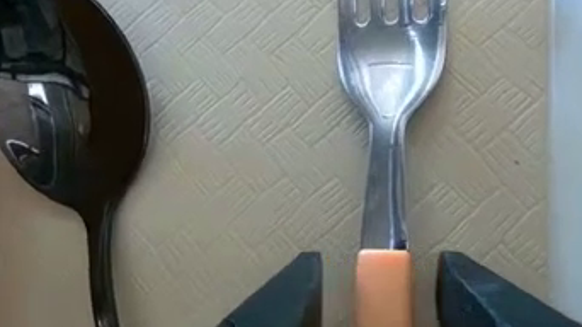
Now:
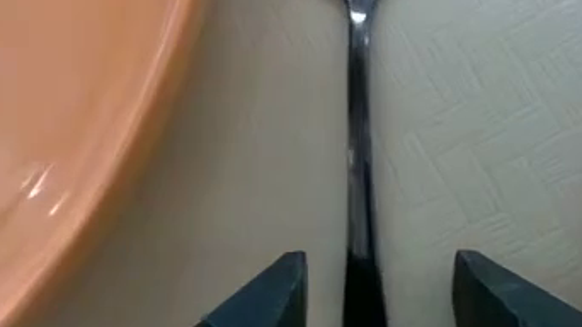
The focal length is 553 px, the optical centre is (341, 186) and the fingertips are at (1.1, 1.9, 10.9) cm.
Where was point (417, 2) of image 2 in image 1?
[151, 205]
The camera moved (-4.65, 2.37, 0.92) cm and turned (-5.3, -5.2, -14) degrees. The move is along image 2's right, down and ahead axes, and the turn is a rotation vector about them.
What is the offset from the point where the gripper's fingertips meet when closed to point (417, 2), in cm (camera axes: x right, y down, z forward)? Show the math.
Match in image 1: (151, 205)
Lens distortion: small
Corrected for the turn = (151, 205) rotated by (5.3, 5.2, 14) degrees = (212, 115)
Disparity in x = 212 − 417 = -205 px
Pixels from centre = 212 − 341 = -129 px
Depth = (focal length × move right − pixels from centre × move ahead) / disparity = (553 × (-4.65) − (-129) × 0.92) / (-205) = (-2571.45 − (-118.68)) / (-205) = -2452.77 / (-205) = 12.0 cm
Right of the camera = (x − centre x) × depth / focal length = (417 − 341) × 12.0 / 553 = 1.6 cm
Down from the camera = (y − centre y) × depth / focal length = (2 − 186) × 12.0 / 553 = -4.0 cm
Offset = (right, down, depth) − fingertips = (1.6, -4.0, 12.0) − (1.1, 1.9, 10.9) = (0.5, -5.9, 1.1) cm
Between the fingers? no
